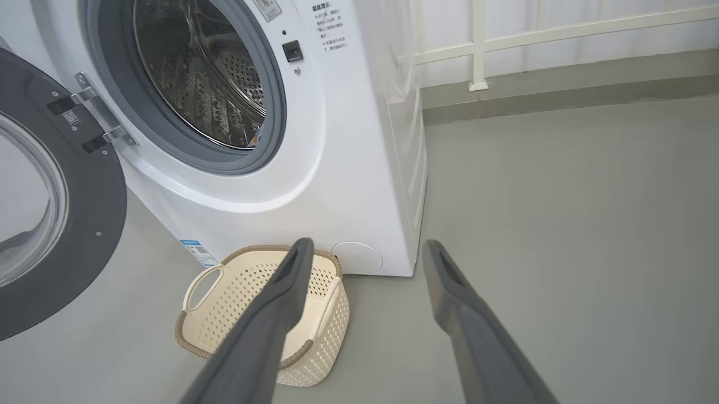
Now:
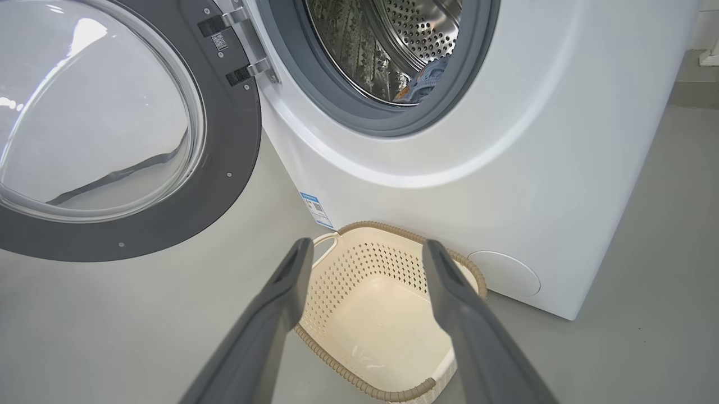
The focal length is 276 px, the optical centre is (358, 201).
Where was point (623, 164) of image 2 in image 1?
[374, 162]
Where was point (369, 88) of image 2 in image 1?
[227, 139]
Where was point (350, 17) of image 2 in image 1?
[197, 83]
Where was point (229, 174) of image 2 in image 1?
[99, 233]
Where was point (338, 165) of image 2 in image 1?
[209, 205]
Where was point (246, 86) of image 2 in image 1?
[104, 152]
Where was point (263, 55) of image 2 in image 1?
[116, 123]
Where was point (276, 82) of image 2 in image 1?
[134, 144]
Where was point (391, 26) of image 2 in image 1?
[237, 87]
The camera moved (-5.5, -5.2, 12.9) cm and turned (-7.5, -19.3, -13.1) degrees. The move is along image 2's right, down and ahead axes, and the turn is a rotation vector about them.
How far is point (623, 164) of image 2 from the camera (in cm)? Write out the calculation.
Same point in image 1: (374, 162)
Lens distortion: too large to triangulate
Depth ≈ 22.1 cm
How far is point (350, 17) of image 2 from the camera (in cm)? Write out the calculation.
Same point in image 1: (197, 83)
Lens distortion: small
Without the rotation = (197, 83) rotated by (7.5, 19.3, 13.1) degrees = (329, 31)
Disparity in x = 329 − 350 = -21 px
Pixels from centre = 329 − 358 = -29 px
Depth = (focal length × move right − pixels from centre × move ahead) ÷ disparity = (276 × (-5.5) − (-29) × 12.9) ÷ (-21) = (-1518 − (-374.1)) ÷ (-21) = -1143.9 ÷ (-21) = 54.5 cm
